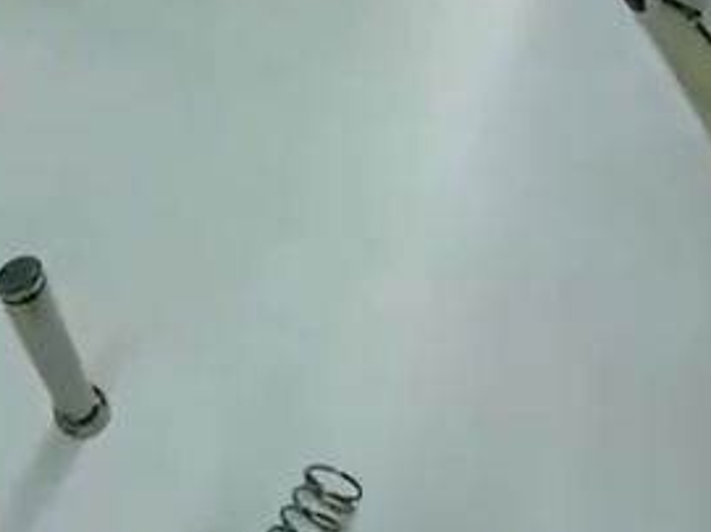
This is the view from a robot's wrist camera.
<question>Is the separation between the spot at pixel (599, 344) and the camera under 4 inches?</question>
<answer>No</answer>
<question>What distance is the spot at pixel (129, 292) from the camera at, in inches?</question>
<answer>Approximately 6.9 inches</answer>
<question>Is the spot at pixel (226, 137) nearer the camera than the spot at pixel (219, 61) is?</question>
<answer>Yes</answer>
<question>Please tell me the depth of the spot at pixel (599, 35) as seen from the camera. Report lengths in inches.</question>
<answer>Approximately 18.2 inches</answer>
<question>Is the separation between the spot at pixel (24, 43) and the camera under 20 inches?</question>
<answer>Yes</answer>
<question>What's the depth to the spot at pixel (187, 150), in inches?</question>
<answer>Approximately 9.2 inches</answer>
